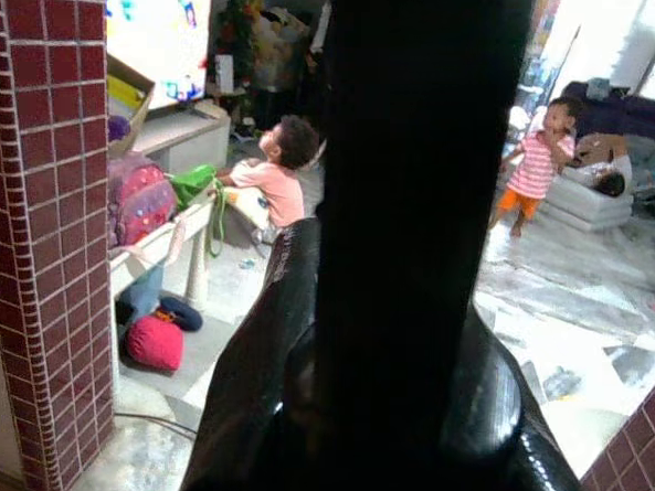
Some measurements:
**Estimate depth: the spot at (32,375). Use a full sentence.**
The estimated depth of the spot at (32,375) from the camera is 0.686 meters.

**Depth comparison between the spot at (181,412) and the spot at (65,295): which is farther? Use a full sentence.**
Depth comparison of the spot at (181,412) and the spot at (65,295): the farther is the spot at (181,412).

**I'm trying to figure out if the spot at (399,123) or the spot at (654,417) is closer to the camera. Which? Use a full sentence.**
Between the spot at (399,123) and the spot at (654,417), the one closer to the camera is the spot at (399,123).

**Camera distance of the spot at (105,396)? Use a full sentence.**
The estimated depth of the spot at (105,396) from the camera is 0.888 meters.

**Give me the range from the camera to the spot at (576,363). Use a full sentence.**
In this image, the depth of the spot at (576,363) is roughly 1.492 meters.

